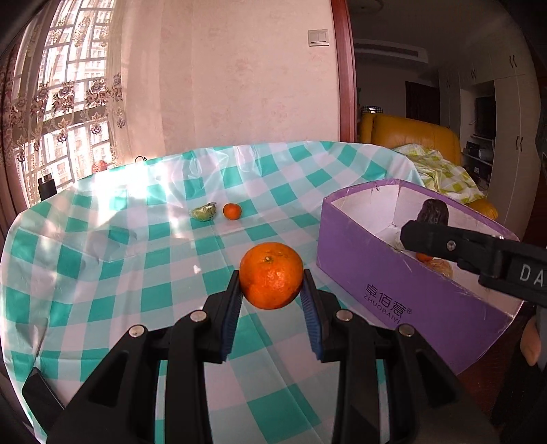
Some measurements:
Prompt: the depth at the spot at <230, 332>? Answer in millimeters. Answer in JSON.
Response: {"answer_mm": 79}

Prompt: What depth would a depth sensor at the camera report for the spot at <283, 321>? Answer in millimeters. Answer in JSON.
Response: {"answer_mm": 249}

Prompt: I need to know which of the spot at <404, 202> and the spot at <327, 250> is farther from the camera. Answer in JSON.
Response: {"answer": "spot at <404, 202>"}

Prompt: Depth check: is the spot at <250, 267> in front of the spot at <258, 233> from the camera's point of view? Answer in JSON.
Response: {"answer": true}

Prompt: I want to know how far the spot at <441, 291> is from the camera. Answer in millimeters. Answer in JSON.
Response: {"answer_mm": 140}

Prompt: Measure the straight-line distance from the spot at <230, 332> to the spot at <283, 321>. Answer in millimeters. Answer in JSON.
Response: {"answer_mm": 190}

